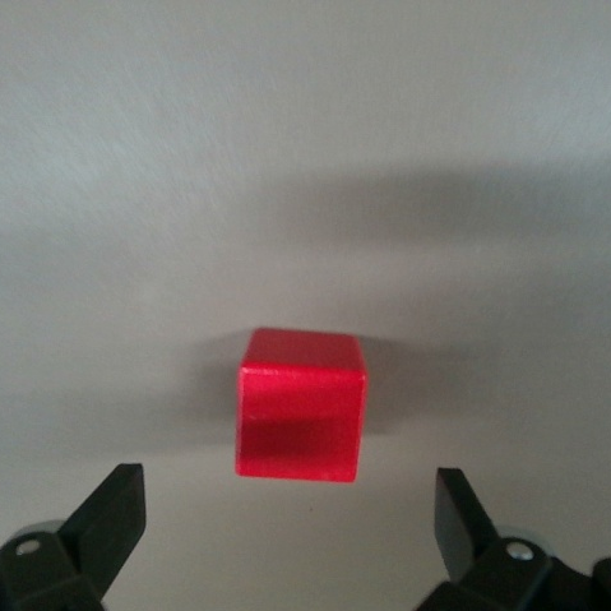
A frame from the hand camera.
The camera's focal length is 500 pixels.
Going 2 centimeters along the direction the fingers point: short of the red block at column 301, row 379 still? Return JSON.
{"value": true}
